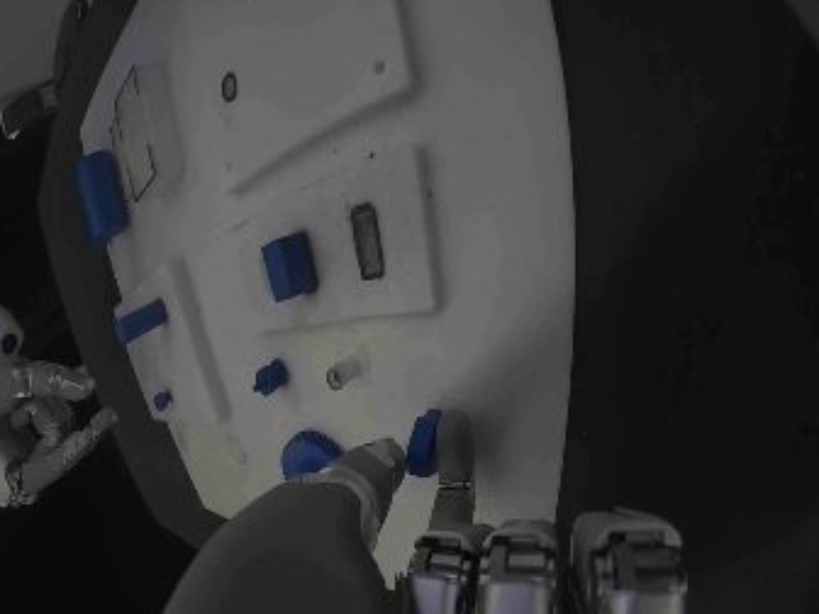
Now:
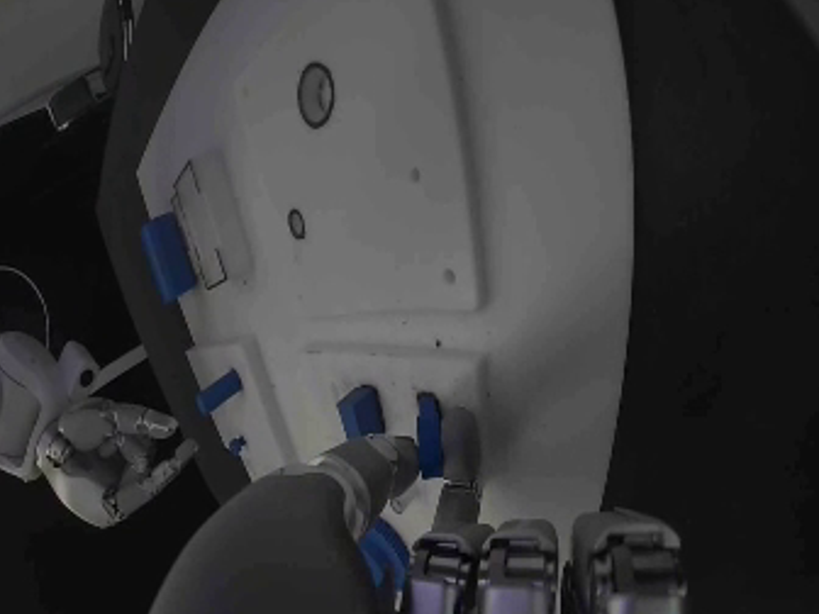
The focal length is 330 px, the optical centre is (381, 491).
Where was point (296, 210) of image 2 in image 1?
[230, 74]
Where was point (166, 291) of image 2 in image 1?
[96, 226]
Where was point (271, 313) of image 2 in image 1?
[200, 212]
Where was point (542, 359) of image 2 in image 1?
[483, 134]
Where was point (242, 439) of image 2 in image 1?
[168, 394]
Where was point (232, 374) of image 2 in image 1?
[157, 303]
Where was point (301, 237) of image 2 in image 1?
[232, 98]
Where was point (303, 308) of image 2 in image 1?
[231, 176]
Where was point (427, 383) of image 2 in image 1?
[361, 193]
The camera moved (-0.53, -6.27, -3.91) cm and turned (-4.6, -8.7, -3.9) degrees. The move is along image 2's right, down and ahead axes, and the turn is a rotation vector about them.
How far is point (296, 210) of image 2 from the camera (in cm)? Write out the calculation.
Match in image 1: (230, 74)
Lens distortion: too large to triangulate
Depth ≈ 13.2 cm
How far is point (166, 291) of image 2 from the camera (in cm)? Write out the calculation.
Match in image 1: (96, 226)
Lens distortion: too large to triangulate
Depth ≈ 22.9 cm
